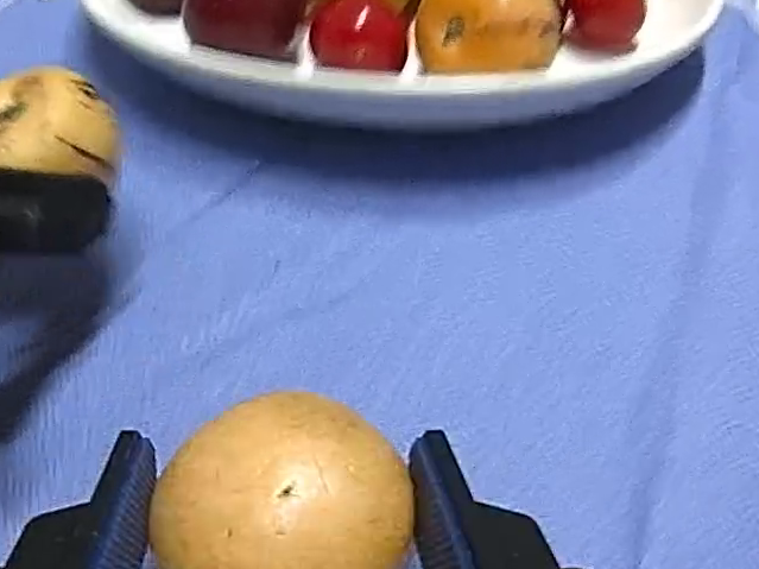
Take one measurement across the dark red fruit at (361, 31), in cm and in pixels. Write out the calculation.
Physical size ≈ 3.0 cm
Edge pixels: (309, 27), (407, 35)
Size in the image = √((407 - 309)² + (35 - 27)²) = 98 px
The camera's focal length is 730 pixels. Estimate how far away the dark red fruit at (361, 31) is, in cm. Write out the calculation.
Distance from the camera = focal length × physical size / size in the image = 730 × 3.0 / 98 = 22.3 cm
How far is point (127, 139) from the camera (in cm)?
23.5
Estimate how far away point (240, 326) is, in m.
0.18
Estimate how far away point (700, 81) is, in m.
0.23
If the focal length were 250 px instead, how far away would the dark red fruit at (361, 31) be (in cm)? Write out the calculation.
Distance from the camera = focal length × physical size / size in the image = 250 × 3.0 / 98 = 7.7 cm
